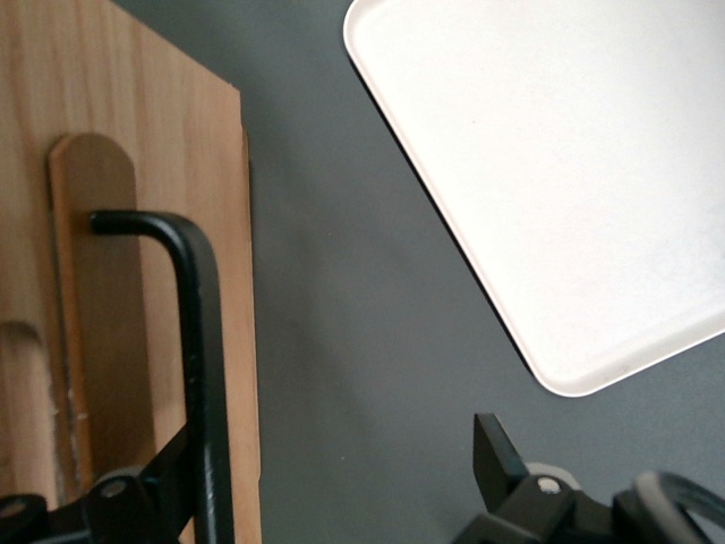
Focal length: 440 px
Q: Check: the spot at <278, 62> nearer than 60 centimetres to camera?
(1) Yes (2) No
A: (1) Yes
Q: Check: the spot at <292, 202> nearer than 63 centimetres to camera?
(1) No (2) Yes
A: (2) Yes
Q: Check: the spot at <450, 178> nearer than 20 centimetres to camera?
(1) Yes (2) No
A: (2) No
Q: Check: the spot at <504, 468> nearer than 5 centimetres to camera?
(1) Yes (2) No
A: (2) No
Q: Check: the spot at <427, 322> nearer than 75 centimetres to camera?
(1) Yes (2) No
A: (1) Yes
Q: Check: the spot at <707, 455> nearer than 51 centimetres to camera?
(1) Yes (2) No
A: (1) Yes
